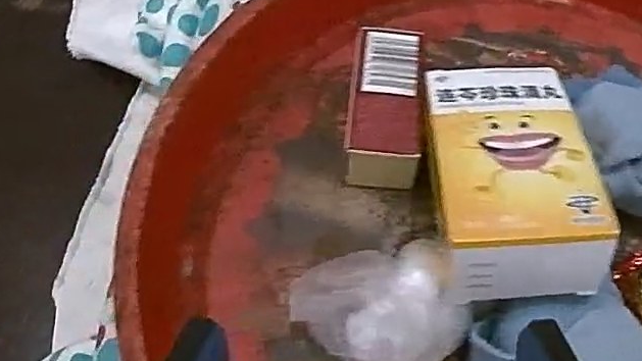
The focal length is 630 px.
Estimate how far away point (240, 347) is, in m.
0.226
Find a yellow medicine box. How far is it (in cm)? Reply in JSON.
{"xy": [525, 214], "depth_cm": 17.9}
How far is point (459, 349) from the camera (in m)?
0.227
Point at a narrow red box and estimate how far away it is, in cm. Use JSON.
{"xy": [383, 104], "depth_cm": 24.7}
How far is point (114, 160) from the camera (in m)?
0.432
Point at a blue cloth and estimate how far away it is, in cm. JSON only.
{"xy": [633, 136], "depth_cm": 22.2}
